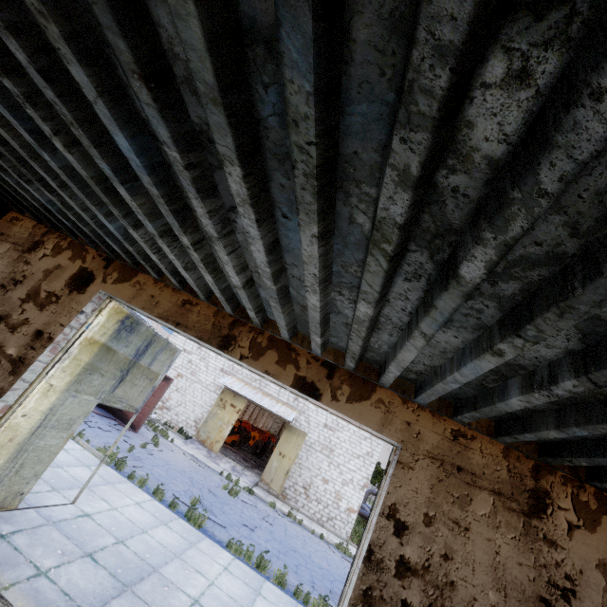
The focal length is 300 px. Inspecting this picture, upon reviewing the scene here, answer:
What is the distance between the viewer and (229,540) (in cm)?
894

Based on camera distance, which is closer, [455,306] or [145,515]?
[455,306]

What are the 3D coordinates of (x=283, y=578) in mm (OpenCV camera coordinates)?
(-571, 7683, 8492)

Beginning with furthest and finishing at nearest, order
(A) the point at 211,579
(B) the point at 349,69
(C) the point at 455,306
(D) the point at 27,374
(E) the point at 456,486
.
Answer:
(A) the point at 211,579 → (D) the point at 27,374 → (E) the point at 456,486 → (C) the point at 455,306 → (B) the point at 349,69

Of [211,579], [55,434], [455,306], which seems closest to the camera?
[455,306]

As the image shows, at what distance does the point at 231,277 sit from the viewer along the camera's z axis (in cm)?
358

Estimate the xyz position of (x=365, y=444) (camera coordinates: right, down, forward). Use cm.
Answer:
(429, 972, 2095)

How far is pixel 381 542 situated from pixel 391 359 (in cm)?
216

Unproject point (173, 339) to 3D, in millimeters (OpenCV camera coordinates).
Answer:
(-10917, 2977, 25406)

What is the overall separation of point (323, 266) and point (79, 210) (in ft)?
12.6

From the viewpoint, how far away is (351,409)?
426 cm

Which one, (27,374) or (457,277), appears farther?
(27,374)

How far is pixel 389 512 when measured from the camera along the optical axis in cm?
370

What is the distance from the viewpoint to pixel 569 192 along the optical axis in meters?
1.29

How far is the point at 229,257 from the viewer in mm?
3164

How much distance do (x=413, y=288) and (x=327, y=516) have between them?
21.7 meters

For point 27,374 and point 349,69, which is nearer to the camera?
point 349,69

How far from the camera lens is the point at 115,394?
6539mm

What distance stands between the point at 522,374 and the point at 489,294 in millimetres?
1139

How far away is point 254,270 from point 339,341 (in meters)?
1.53

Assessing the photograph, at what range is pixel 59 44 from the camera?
1753mm

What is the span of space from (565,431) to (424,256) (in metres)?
2.32

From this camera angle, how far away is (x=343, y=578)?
469 inches
